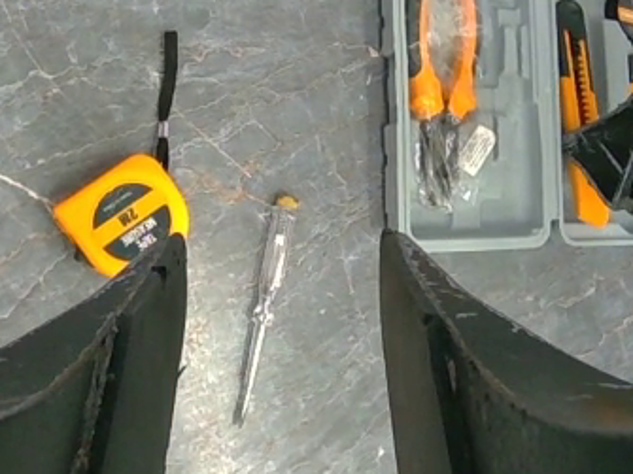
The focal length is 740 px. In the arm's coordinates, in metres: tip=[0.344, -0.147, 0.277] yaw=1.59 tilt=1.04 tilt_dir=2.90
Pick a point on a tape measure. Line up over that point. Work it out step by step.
Tape measure: at (131, 208)
Where the gripper would land: (84, 249)
Error right in the image ≈ 0.023 m
Error up in the image ≈ 0.022 m
Image right, in the arm's axes = (cos(yaw), sin(yaw)) = (cos(1.59), sin(1.59)) = (-0.019, 1.000)
Image up, in the arm's axes = (-sin(yaw), cos(yaw)) = (-1.000, -0.019)
Move = error right × image right + error up × image up = 0.023 × (-0.019, 1.000) + 0.022 × (-1.000, -0.019) = (-0.022, 0.023) m
Goal = tip + move = (0.344, -0.147) + (-0.022, 0.023) = (0.322, -0.124) m
Length of the move = √((-0.022)² + 0.023²) = 0.032 m
Already lined up (within 0.02 m)? 0.032 ≥ 0.02, so no
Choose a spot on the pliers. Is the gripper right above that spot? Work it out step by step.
Pliers: at (441, 110)
Where the gripper would land: (84, 249)
Error right in the image ≈ 0.216 m
Error up in the image ≈ 0.087 m
Image right, in the arm's axes = (cos(yaw), sin(yaw)) = (cos(1.59), sin(1.59)) = (-0.019, 1.000)
Image up, in the arm's axes = (-sin(yaw), cos(yaw)) = (-1.000, -0.019)
Move = error right × image right + error up × image up = 0.216 × (-0.019, 1.000) + 0.087 × (-1.000, -0.019) = (-0.091, 0.214) m
Goal = tip + move = (0.344, -0.147) + (-0.091, 0.214) = (0.253, 0.067) m
Length of the move = √((-0.091)² + 0.214²) = 0.233 m
Lined up (within 0.02 m)? 0.233 ≥ 0.02, so no
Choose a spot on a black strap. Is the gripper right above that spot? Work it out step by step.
Black strap: at (172, 34)
Where the gripper would land: (84, 249)
Error right in the image ≈ 0.047 m
Error up in the image ≈ 0.120 m
Image right, in the arm's axes = (cos(yaw), sin(yaw)) = (cos(1.59), sin(1.59)) = (-0.019, 1.000)
Image up, in the arm's axes = (-sin(yaw), cos(yaw)) = (-1.000, -0.019)
Move = error right × image right + error up × image up = 0.047 × (-0.019, 1.000) + 0.120 × (-1.000, -0.019) = (-0.121, 0.045) m
Goal = tip + move = (0.344, -0.147) + (-0.121, 0.045) = (0.223, -0.102) m
Length of the move = √((-0.121)² + 0.045²) = 0.129 m
Lined up (within 0.02 m)? 0.129 ≥ 0.02, so no
